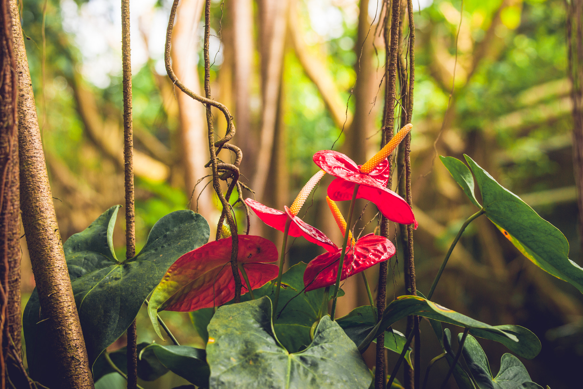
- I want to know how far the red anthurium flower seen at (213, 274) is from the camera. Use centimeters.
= 39.7
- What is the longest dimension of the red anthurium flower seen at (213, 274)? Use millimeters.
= 136
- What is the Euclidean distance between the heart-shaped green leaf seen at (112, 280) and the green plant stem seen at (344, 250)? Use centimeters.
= 23.1
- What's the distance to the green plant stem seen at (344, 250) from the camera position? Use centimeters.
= 34.8
